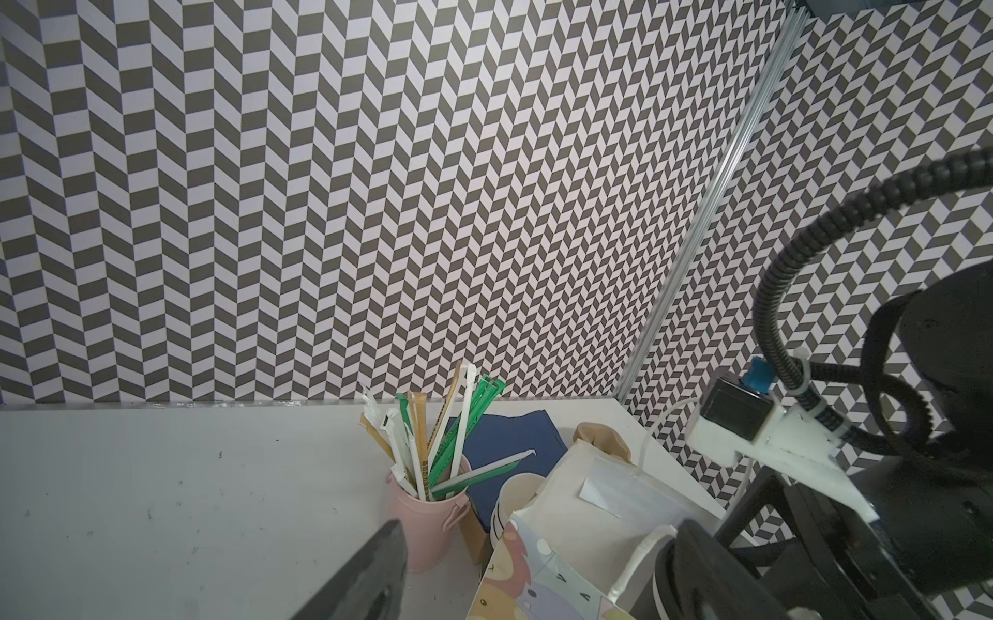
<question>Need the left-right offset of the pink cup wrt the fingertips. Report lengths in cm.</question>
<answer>Left by 10.9 cm</answer>
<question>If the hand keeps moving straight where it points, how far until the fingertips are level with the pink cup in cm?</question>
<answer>About 20.2 cm</answer>
